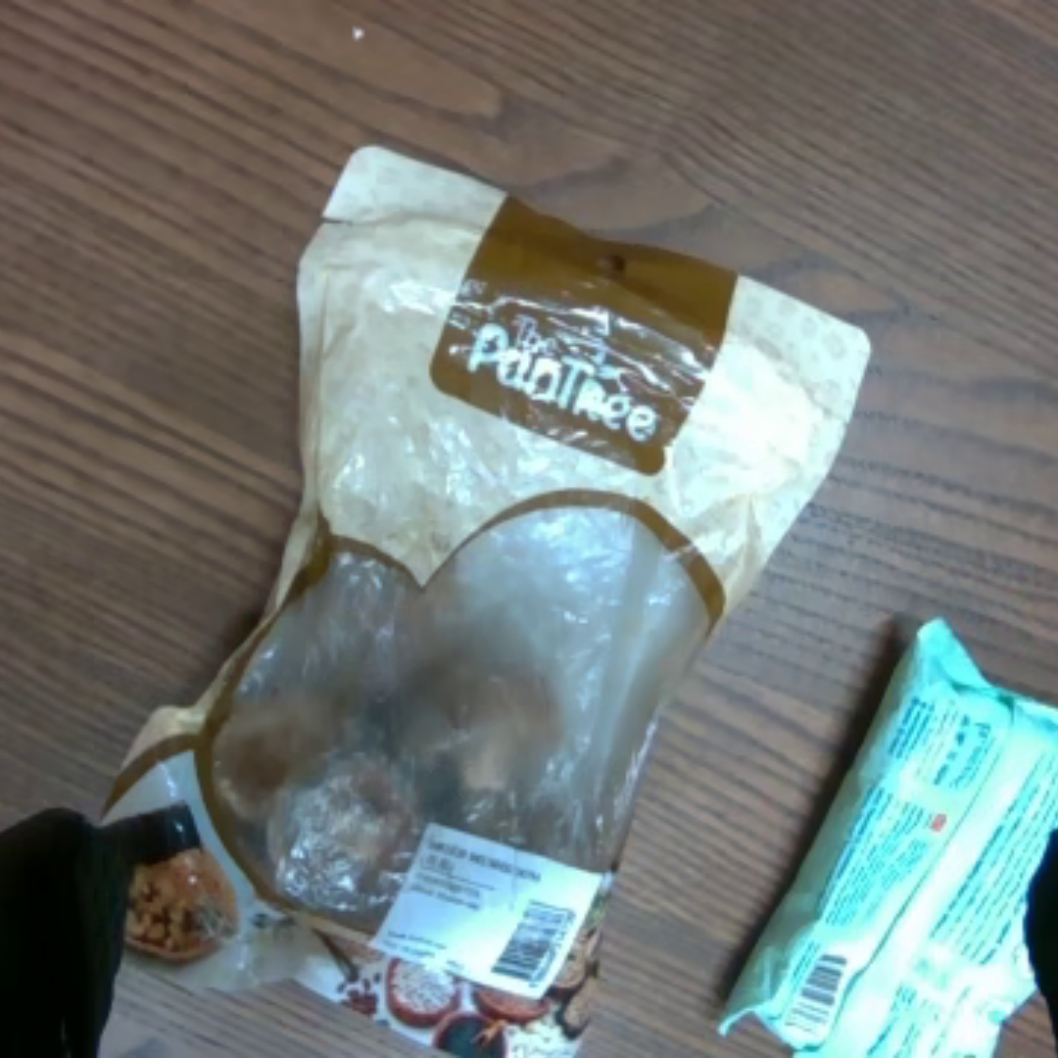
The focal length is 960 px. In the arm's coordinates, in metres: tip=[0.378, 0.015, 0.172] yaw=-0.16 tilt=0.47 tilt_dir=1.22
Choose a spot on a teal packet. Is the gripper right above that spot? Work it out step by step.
Teal packet: pixel (889, 974)
Spot straight below the gripper: (509, 667)
Offset right in the image ≈ 0.105 m
Offset up in the image ≈ -0.087 m
Image right, in the arm's axes = (cos(yaw), sin(yaw)) = (cos(-0.16), sin(-0.16)) = (0.987, -0.159)
Image up, in the arm's axes = (-sin(yaw), cos(yaw)) = (0.159, 0.987)
Move = offset right · image right + offset up · image up = 0.105 · (0.987, -0.159) + (-0.087) · (0.159, 0.987) = (0.090, -0.103) m
Target = tip + move = (0.378, 0.015) + (0.090, -0.103) = (0.468, -0.088) m
Distance to move = √(0.090² + (-0.103)²) = 0.137 m
Lined up (within 0.02 m)? 0.137 ≥ 0.02, so no
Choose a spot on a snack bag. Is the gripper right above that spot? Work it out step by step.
Snack bag: pixel (580, 398)
Spot straight below the gripper: (509, 667)
Offset right in the image ≈ 0.018 m
Offset up in the image ≈ 0.070 m
Image right, in the arm's axes = (cos(yaw), sin(yaw)) = (cos(-0.16), sin(-0.16)) = (0.987, -0.159)
Image up, in the arm's axes = (-sin(yaw), cos(yaw)) = (0.159, 0.987)
Move = offset right · image right + offset up · image up = 0.018 · (0.987, -0.159) + 0.070 · (0.159, 0.987) = (0.029, 0.066) m
Target = tip + move = (0.378, 0.015) + (0.029, 0.066) = (0.407, 0.081) m
Distance to move = √(0.029² + 0.066²) = 0.072 m
Lined up (within 0.02 m)? 0.072 ≥ 0.02, so no
